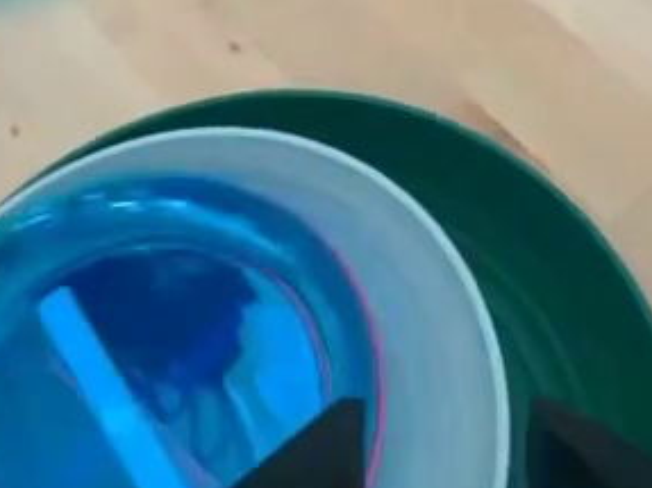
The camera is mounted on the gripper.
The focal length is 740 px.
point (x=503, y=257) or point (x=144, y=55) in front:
Point (x=503, y=257)
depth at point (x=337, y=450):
84 mm
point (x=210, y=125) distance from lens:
264 mm
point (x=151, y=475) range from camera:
210 mm
